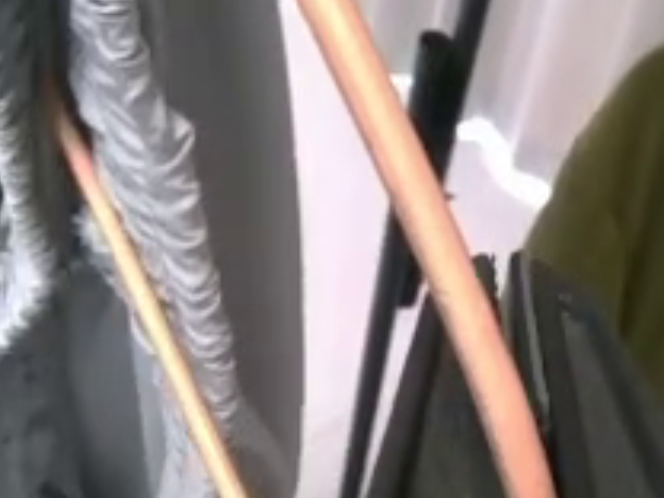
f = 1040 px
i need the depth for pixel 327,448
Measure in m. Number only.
1.42
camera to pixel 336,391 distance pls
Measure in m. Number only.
1.49
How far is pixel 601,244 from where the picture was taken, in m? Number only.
0.46
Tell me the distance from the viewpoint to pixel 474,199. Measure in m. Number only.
1.76
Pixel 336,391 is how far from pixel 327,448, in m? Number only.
0.10
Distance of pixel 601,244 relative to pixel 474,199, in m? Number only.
1.31
